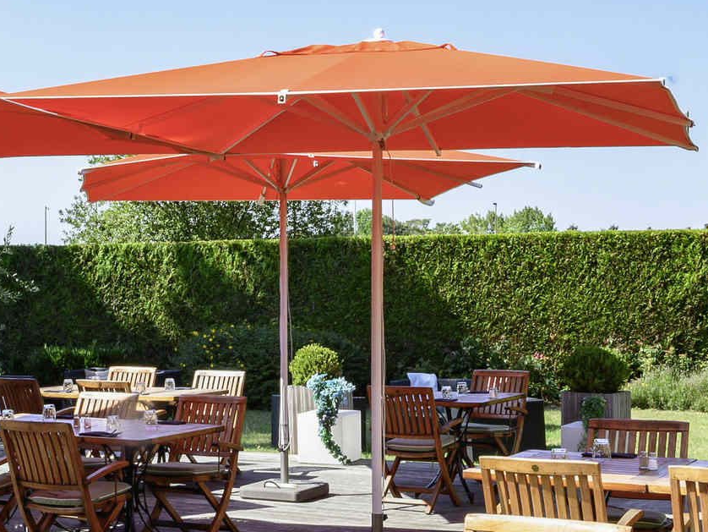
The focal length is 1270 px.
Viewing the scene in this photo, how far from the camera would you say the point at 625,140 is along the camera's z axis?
7.03 meters

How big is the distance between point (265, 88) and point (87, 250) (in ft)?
52.0

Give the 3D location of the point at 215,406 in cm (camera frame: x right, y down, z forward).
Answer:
(-107, 108, 964)

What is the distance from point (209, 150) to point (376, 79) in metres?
2.50

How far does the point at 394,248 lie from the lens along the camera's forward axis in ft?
64.4

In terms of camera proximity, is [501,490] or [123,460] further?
[123,460]

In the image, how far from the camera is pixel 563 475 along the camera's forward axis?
585 centimetres

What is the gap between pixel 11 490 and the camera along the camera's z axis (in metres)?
7.97

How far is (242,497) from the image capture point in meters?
10.8

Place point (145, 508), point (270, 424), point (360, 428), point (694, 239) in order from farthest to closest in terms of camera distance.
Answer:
point (694, 239), point (270, 424), point (360, 428), point (145, 508)

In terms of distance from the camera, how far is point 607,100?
6021 mm

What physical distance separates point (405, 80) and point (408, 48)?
3.15ft

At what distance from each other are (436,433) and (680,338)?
393 inches

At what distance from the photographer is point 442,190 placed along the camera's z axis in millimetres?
11425

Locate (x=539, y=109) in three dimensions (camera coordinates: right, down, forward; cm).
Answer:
(94, -80, 672)

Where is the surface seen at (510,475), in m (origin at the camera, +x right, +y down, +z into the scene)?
(0.72, 0.98, 5.97)

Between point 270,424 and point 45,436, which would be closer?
point 45,436

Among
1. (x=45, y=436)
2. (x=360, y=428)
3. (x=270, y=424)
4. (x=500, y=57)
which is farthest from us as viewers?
(x=270, y=424)

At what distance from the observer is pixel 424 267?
64.9 ft

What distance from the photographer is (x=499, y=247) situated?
1953cm

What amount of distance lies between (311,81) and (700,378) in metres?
13.7

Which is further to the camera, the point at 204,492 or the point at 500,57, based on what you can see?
the point at 204,492

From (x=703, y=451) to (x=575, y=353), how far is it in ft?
6.54
